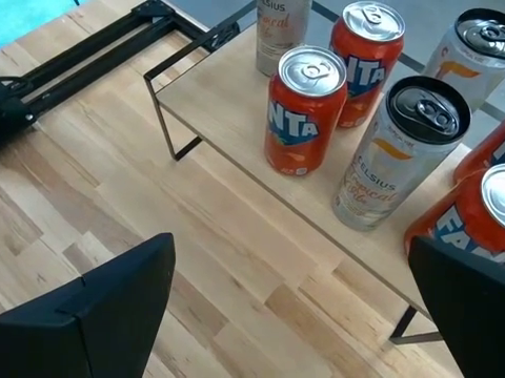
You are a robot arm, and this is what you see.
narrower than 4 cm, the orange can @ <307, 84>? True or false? false
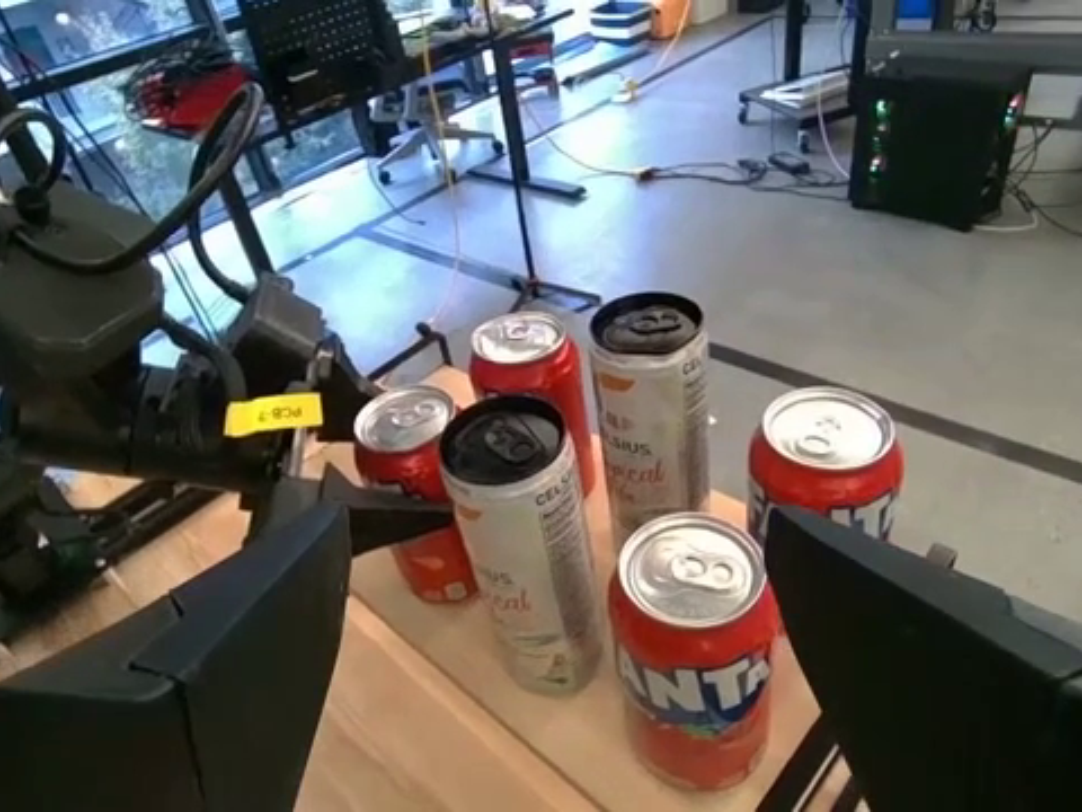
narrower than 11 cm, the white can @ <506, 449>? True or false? true
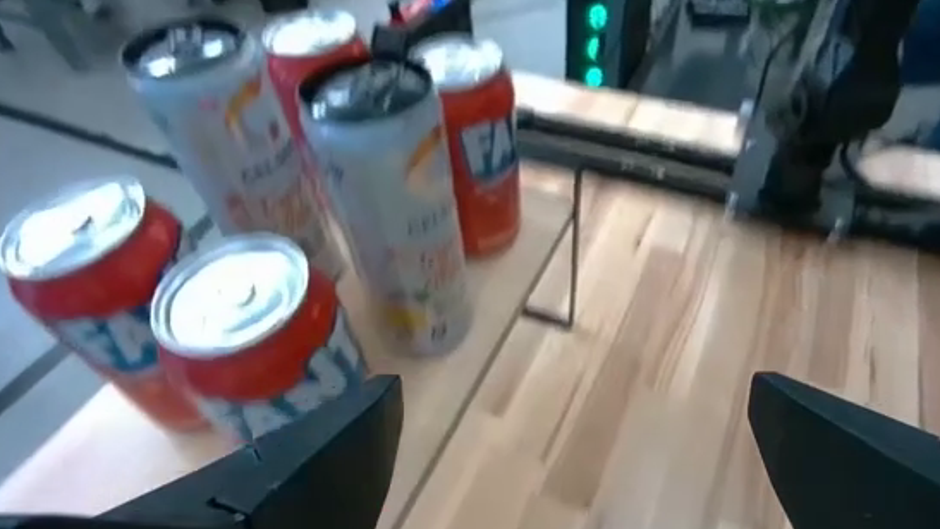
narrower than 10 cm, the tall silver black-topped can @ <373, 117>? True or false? true
